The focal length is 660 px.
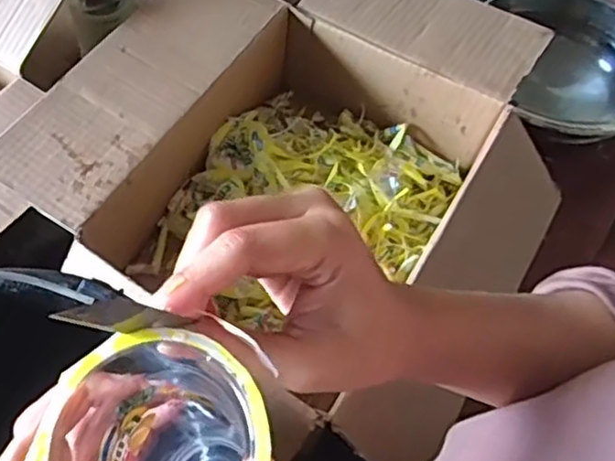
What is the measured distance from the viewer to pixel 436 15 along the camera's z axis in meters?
0.687

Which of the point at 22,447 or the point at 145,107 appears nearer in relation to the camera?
the point at 22,447

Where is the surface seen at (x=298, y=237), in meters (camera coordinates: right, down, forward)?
(-0.004, 0.002, 0.229)

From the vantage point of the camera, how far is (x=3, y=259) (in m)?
0.647

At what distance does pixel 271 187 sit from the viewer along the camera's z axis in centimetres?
63.5

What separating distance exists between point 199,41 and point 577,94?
44.4 cm

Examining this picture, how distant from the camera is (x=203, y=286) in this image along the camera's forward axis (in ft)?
0.711

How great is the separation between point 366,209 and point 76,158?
276 millimetres

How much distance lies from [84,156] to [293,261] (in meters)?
0.378

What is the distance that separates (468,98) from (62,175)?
38.5cm

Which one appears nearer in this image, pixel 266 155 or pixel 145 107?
pixel 145 107

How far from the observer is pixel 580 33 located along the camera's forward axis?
835 mm

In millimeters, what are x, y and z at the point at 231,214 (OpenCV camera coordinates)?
(-28, -6, 230)

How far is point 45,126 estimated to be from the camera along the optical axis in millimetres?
552

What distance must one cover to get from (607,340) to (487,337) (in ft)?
0.226

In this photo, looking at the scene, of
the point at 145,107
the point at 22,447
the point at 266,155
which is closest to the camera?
the point at 22,447

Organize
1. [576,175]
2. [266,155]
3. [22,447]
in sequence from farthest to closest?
[576,175]
[266,155]
[22,447]

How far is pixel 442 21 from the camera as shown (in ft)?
2.229

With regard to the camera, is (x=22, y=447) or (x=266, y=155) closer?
(x=22, y=447)

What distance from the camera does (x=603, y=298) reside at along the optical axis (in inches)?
14.40

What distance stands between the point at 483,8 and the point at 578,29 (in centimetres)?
19.9

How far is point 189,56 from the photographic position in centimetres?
61.5

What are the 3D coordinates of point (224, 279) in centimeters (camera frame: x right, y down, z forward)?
(-2.8, 1.6, 21.8)
